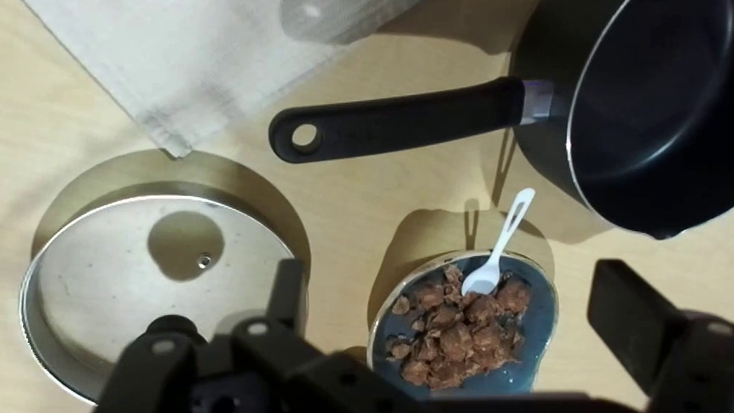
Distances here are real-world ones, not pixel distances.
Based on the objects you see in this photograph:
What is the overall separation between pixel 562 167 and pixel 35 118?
341mm

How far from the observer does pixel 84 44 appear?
0.321m

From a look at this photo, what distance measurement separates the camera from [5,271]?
0.371 meters

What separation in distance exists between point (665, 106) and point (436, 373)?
297 mm

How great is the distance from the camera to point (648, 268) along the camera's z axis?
21.01 inches

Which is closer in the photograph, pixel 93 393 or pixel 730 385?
pixel 730 385

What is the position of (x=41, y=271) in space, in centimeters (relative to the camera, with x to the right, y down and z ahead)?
(-22.7, 4.5, 36.2)

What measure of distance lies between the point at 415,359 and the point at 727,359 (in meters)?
0.385

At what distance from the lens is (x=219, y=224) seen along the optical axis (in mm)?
395

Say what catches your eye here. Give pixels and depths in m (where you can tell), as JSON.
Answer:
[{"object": "pale cloth", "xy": [176, 48], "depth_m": 0.337}, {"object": "blue bowl", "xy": [542, 318], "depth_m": 0.481}, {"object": "glass lid", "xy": [103, 278]}, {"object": "white spoon", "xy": [498, 252], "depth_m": 0.433}]

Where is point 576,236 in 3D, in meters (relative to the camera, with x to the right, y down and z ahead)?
(0.192, 0.028, 0.491)

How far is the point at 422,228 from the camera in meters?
0.446

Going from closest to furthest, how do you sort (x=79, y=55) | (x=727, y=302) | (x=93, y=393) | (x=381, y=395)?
(x=381, y=395)
(x=79, y=55)
(x=93, y=393)
(x=727, y=302)

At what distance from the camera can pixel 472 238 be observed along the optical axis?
0.463 m

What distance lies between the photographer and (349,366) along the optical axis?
3.72 inches

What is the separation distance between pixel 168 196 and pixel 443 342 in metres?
0.254

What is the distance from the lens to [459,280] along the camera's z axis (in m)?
0.458

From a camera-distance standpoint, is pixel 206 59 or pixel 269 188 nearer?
pixel 206 59
